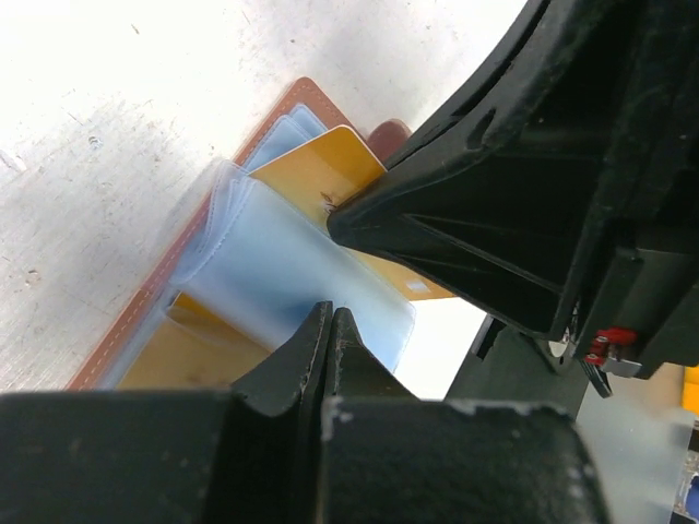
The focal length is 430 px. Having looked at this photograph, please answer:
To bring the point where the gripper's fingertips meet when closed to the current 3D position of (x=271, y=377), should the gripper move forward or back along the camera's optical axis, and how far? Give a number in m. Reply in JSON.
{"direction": "back", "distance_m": 0.064}

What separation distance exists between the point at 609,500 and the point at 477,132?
477 millimetres

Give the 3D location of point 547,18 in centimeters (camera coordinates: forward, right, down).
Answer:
(6.7, 3.2, -3.9)

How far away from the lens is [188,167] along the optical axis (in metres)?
0.145

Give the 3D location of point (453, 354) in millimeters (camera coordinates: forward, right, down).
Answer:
(244, 60, 50)

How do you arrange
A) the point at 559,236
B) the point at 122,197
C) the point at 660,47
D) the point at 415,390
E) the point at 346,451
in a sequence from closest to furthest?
1. the point at 346,451
2. the point at 660,47
3. the point at 559,236
4. the point at 122,197
5. the point at 415,390

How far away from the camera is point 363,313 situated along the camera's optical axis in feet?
0.535

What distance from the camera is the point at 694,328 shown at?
3.21 inches

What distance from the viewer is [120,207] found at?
5.25 inches

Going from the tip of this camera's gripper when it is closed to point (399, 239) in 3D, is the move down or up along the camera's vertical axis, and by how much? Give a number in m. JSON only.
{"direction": "up", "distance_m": 0.026}

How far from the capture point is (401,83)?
0.203 meters

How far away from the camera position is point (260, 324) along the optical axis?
14.7cm

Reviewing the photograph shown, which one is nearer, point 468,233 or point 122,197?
point 468,233

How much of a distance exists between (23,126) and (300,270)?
8.9 centimetres

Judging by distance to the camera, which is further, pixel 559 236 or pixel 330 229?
pixel 330 229

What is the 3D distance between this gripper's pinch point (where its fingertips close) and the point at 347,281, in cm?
1.6

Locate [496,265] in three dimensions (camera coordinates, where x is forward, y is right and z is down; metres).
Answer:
(0.124, 0.043, 0.000)

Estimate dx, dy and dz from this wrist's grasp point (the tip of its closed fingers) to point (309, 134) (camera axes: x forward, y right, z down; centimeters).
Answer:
(2.0, -1.0, -6.9)

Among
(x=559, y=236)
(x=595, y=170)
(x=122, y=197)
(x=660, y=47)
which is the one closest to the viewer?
(x=660, y=47)

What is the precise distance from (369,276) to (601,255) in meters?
0.092

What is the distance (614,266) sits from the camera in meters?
0.079

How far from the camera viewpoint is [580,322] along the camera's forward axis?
10.0 cm

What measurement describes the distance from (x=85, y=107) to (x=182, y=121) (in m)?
0.028

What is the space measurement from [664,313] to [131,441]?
3.71 inches

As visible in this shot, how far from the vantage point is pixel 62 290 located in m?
0.125

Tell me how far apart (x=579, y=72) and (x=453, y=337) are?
0.627 ft

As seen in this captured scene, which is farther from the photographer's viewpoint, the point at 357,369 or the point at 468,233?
the point at 468,233
